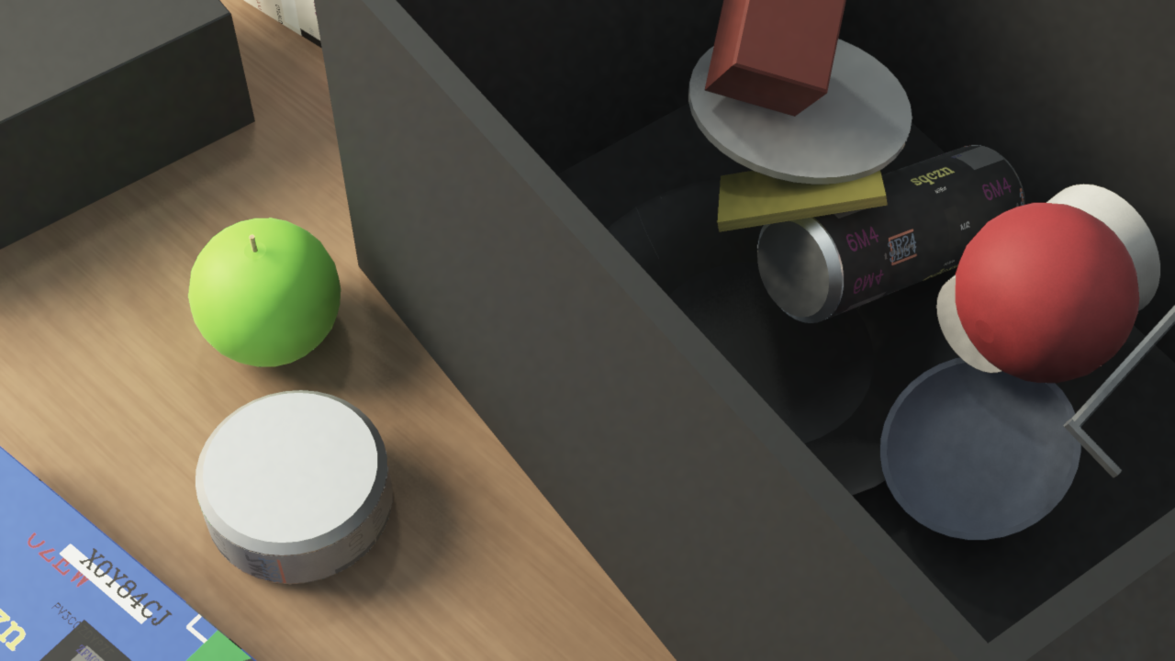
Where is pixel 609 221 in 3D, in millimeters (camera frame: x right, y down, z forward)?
(11, -56, 911)

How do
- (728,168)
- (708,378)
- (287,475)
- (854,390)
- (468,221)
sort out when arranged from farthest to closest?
(728,168), (854,390), (287,475), (468,221), (708,378)

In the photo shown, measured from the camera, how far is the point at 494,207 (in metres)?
0.69

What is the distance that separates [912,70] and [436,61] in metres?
0.34

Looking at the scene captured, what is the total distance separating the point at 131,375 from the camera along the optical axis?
0.86 meters

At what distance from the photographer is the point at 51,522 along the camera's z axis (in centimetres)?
77.0

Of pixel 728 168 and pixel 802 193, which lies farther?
pixel 728 168

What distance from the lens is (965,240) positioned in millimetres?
829

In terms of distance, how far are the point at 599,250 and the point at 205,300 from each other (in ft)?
0.87

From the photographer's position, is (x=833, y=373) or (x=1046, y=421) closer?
(x=1046, y=421)

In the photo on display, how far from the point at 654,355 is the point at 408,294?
9.82 inches

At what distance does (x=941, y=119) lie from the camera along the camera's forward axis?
0.93 m

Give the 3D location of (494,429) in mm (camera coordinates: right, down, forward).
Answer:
(-44, 46, 836)

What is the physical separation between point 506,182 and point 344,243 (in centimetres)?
26.2

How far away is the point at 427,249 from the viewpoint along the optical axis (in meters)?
0.79

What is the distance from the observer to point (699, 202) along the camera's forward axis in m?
0.90

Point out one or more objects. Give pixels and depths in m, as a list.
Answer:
- bowl (978, 451): 0.798 m

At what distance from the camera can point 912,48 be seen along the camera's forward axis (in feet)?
3.01
